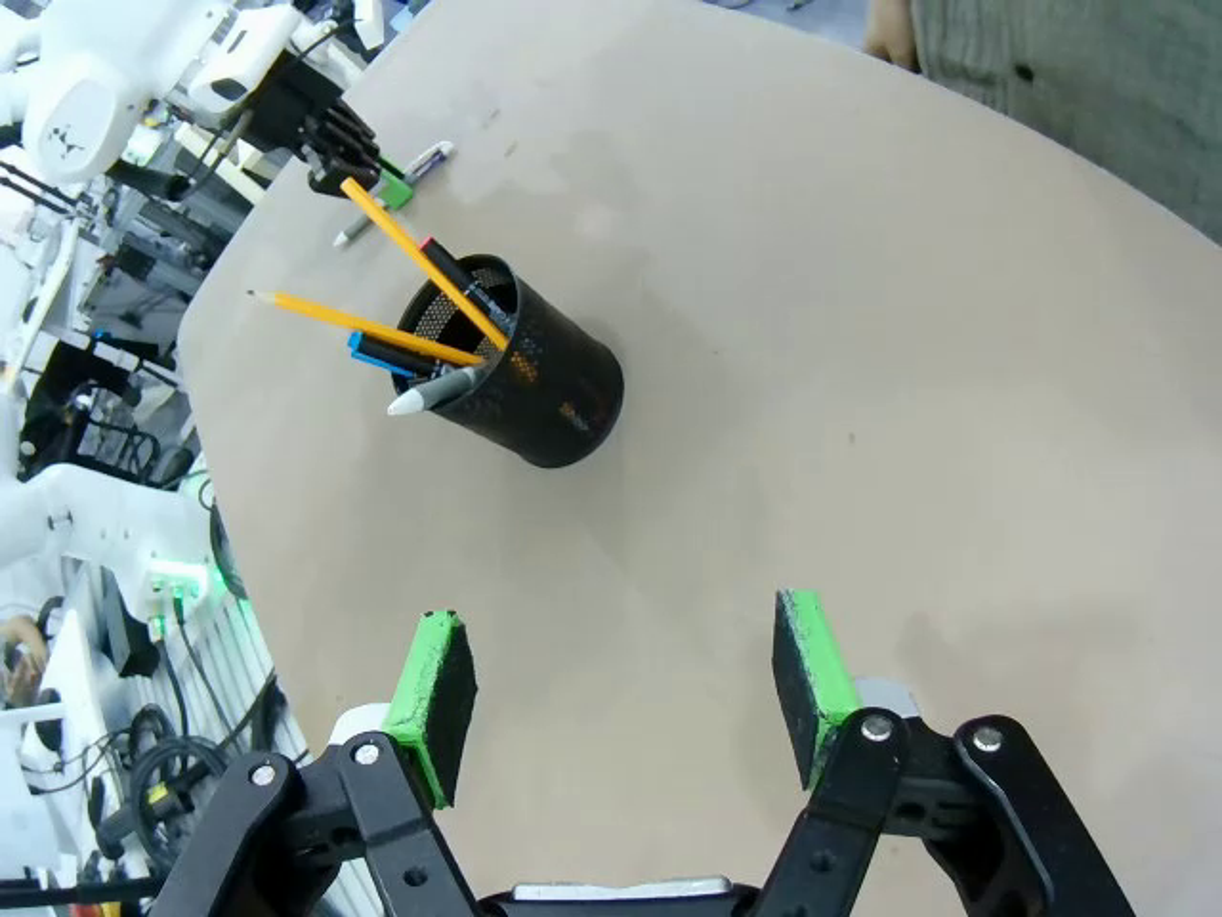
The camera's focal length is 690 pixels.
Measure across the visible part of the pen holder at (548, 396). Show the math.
Actual size: about 12.6 cm
Edges: (416, 293), (599, 444)
Size in the image = sqrt((599 - 416)^2 + (444 - 293)^2) = 237 px
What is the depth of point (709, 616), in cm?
32.1
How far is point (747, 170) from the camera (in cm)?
37.9
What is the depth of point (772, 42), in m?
0.399
